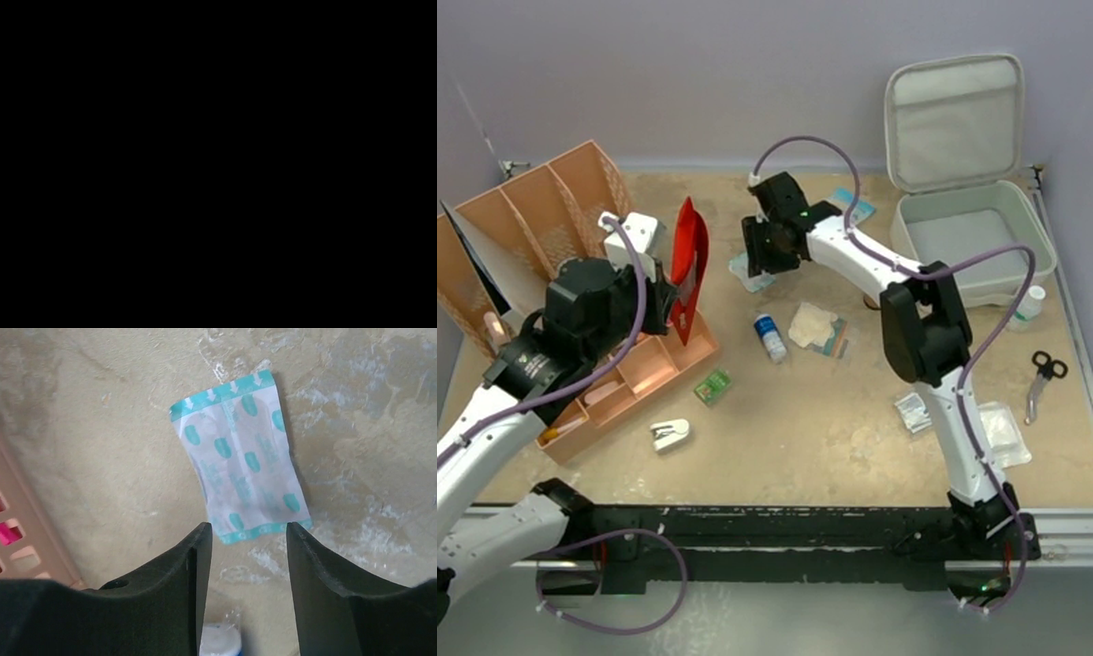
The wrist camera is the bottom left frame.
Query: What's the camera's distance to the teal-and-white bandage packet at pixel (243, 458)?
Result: 16 cm, roughly.
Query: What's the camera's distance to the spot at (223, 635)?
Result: 19 cm, roughly.
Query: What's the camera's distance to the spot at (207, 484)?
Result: 18 cm, roughly.
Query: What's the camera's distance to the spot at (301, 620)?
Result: 10 cm, roughly.
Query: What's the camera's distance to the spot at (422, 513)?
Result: 14 cm, roughly.
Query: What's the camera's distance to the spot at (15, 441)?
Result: 21 cm, roughly.
